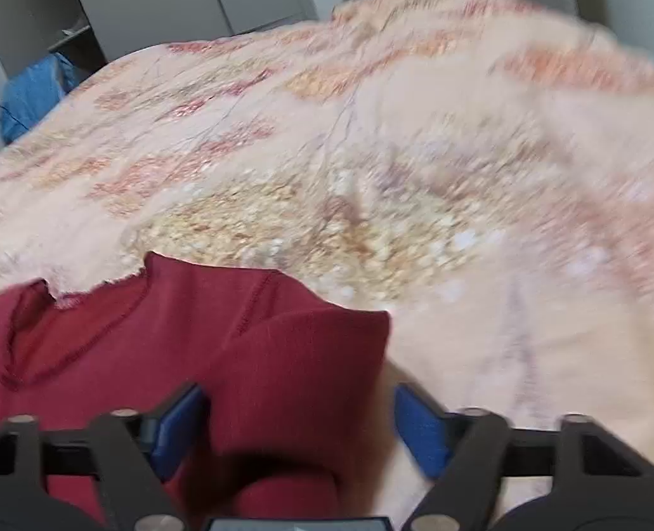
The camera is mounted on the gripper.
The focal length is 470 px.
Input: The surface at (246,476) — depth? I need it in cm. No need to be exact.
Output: 13 centimeters
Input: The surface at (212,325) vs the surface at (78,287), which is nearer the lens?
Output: the surface at (212,325)
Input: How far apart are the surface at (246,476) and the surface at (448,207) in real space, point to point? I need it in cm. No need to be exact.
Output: 19 centimeters
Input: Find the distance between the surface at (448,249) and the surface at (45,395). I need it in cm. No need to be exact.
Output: 24 centimeters
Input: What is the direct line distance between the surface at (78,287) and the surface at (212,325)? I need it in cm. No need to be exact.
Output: 18 centimeters
